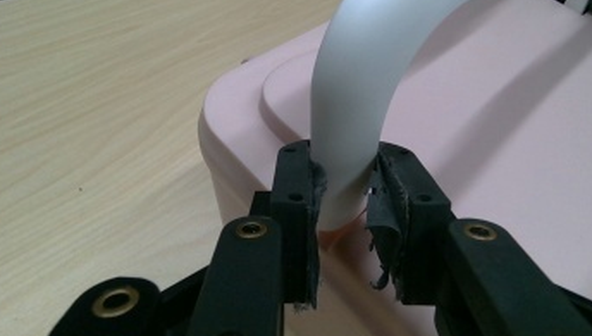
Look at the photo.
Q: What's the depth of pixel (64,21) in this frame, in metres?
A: Approximately 0.38 m.
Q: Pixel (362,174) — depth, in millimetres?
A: Approximately 99 mm.
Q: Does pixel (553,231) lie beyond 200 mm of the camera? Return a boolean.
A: False
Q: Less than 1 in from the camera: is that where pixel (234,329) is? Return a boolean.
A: False
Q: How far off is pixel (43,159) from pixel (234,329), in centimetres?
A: Approximately 31 cm.
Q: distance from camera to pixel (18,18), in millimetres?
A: Approximately 382 mm.
